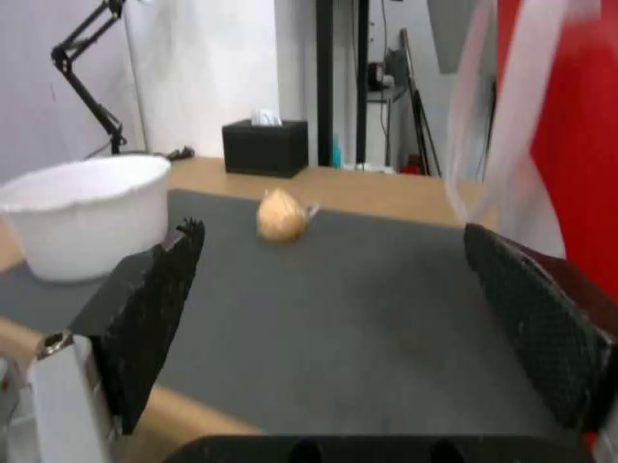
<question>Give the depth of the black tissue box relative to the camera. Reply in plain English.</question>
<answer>The depth at the black tissue box is 32.0 inches.</answer>
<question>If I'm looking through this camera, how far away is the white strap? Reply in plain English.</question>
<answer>From the lens, the white strap is about 6.9 inches away.</answer>
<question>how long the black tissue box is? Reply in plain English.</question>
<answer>The estimate for the length of the black tissue box is 8.9 inches.</answer>
